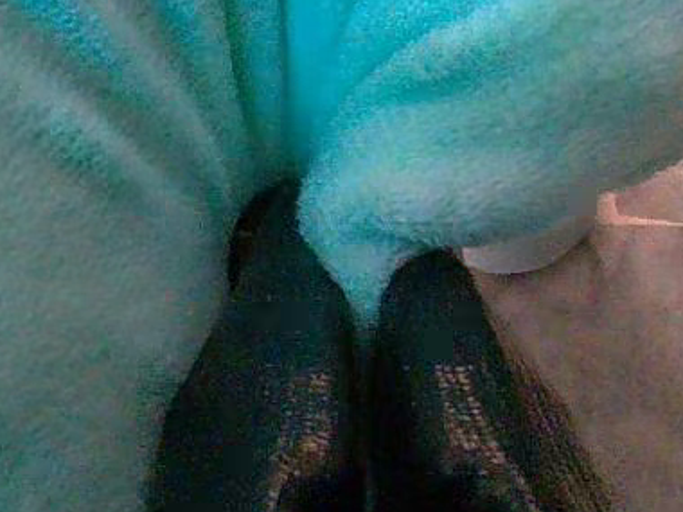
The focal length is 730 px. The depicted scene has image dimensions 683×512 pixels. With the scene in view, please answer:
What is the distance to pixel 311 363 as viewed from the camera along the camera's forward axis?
0.06m

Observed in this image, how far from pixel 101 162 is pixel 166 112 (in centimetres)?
1.2

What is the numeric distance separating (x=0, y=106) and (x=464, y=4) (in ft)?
0.14

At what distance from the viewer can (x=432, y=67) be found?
6.8cm

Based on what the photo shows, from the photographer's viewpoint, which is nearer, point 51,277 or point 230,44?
point 51,277

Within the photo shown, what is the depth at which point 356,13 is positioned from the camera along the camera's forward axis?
0.08 m

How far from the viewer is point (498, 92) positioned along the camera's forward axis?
65 millimetres

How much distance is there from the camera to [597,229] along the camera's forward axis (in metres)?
0.42

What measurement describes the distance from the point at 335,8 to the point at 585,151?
31mm

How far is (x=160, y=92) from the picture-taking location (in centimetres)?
7.3

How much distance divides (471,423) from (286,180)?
4.4 cm

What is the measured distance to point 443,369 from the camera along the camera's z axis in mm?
64

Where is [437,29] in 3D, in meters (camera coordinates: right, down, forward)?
(0.009, -0.021, 0.069)

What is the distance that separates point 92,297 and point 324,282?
0.02m

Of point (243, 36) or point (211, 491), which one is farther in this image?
point (243, 36)

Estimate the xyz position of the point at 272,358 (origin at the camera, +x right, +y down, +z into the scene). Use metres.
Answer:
(-0.006, 0.009, 0.063)

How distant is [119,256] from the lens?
6.7 centimetres

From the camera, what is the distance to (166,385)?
0.230 ft

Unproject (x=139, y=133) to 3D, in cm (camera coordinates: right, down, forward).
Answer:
(-2.0, -1.2, 7.0)
